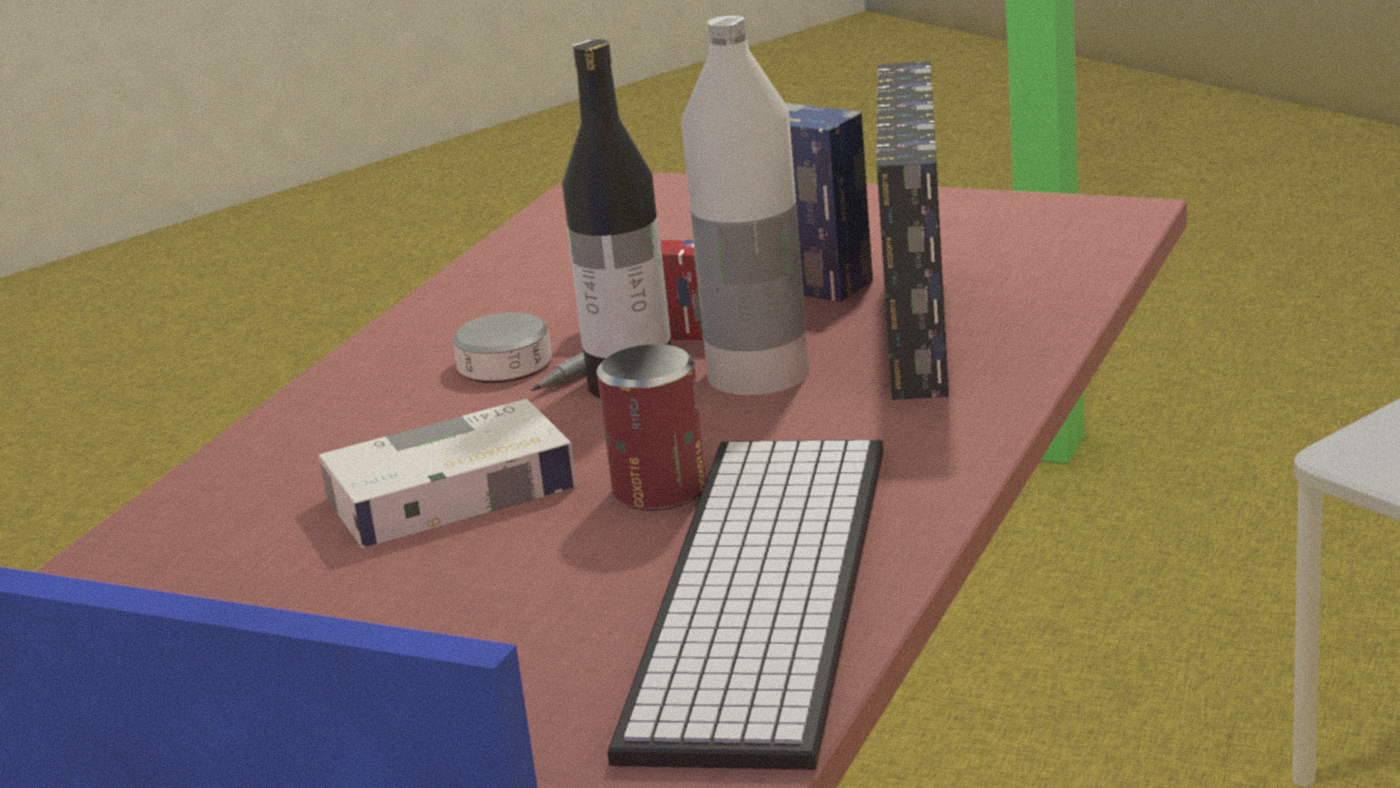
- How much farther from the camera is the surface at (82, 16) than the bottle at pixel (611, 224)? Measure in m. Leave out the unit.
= 3.20
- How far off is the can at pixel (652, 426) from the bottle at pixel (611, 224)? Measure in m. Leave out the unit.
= 0.23
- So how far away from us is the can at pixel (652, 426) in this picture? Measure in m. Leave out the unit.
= 1.65
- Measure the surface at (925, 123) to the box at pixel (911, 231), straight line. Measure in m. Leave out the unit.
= 0.12
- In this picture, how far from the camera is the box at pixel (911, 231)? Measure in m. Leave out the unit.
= 1.76
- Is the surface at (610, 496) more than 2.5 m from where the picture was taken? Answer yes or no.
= No.
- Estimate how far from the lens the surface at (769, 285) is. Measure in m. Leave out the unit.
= 1.82
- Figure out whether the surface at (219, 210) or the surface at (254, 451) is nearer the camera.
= surface at (254, 451)
